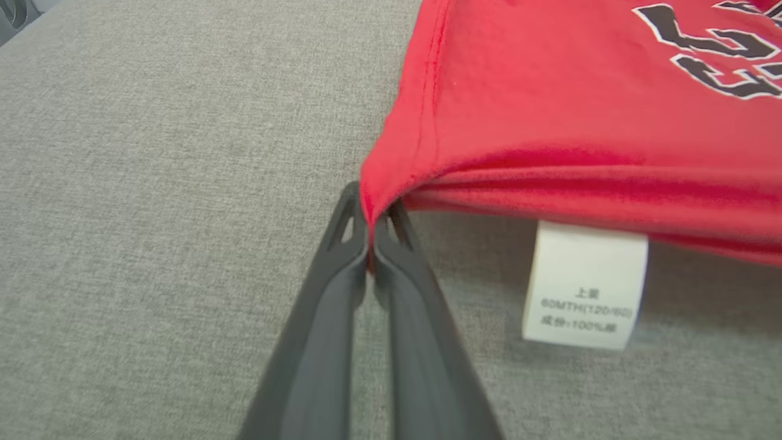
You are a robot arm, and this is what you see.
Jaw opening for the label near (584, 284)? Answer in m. About 0.029 m.
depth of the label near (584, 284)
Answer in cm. About 10.0 cm.
